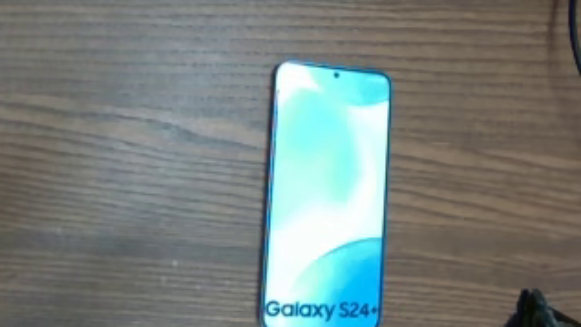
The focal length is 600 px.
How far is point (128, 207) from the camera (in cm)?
33.0
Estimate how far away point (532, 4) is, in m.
0.409
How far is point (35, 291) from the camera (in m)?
0.315
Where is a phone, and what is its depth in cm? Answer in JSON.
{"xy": [322, 287], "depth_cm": 34.7}
